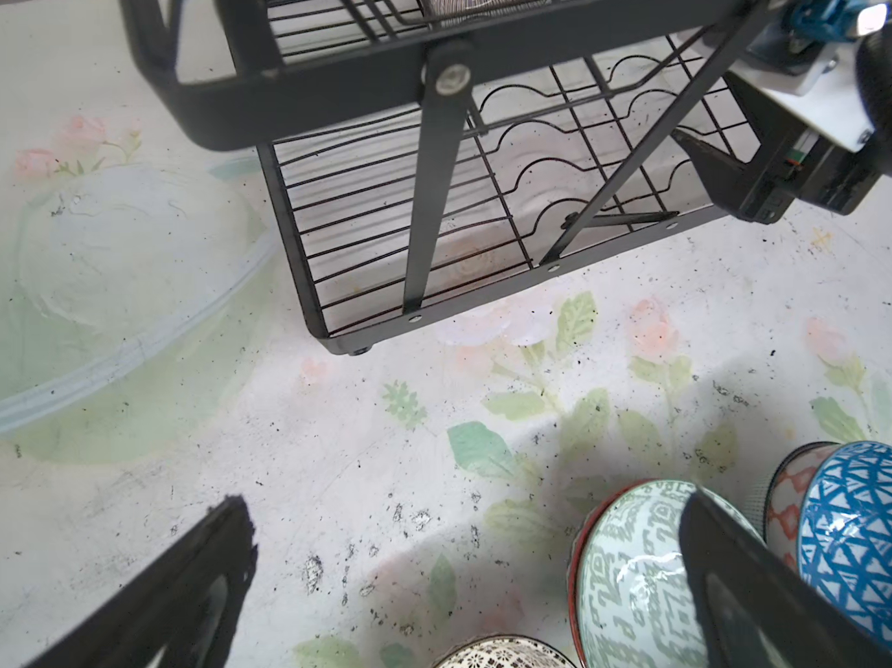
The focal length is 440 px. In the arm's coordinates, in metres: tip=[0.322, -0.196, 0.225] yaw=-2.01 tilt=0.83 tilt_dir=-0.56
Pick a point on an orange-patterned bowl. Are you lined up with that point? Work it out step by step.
Orange-patterned bowl: at (780, 506)
Where the gripper would land, going straight down: (421, 474)
Gap right in the image ≈ 0.207 m
Gap up in the image ≈ -0.015 m
Image right, in the arm's axes = (cos(yaw), sin(yaw)) = (cos(-2.01), sin(-2.01)) = (-0.425, -0.905)
Image up, in the arm's axes = (-sin(yaw), cos(yaw)) = (0.905, -0.425)
Move = gap right × image right + gap up × image up = 0.207 × (-0.425, -0.905) + (-0.015) × (0.905, -0.425) = (-0.102, -0.181) m
New position = tip + move = (0.322, -0.196) + (-0.102, -0.181) = (0.220, -0.377) m
Length of the move = √((-0.102)² + (-0.181)²) = 0.208 m
Lined up (within 0.02 m)? 0.208 ≥ 0.02, so no
